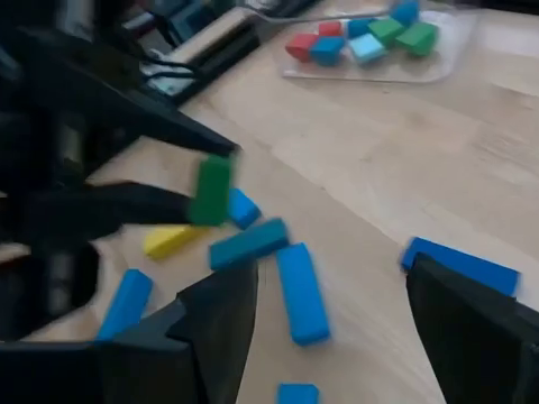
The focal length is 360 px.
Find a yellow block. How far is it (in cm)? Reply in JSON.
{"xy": [167, 237], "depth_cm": 35.1}
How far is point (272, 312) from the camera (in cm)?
28.2
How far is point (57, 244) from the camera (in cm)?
15.4
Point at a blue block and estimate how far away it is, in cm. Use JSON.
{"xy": [486, 273], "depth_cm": 23.0}
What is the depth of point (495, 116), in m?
0.324
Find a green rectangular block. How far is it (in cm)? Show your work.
Location: (417, 39)
Edge pixels: (406, 30), (435, 45)
Size in pixels = √((435 - 406)² + (45 - 30)²) = 33 px
Real size ≈ 3.6 cm
Depth = focal length × real size / size in pixels = 360 × 3.6 / 33 = 39.3 cm
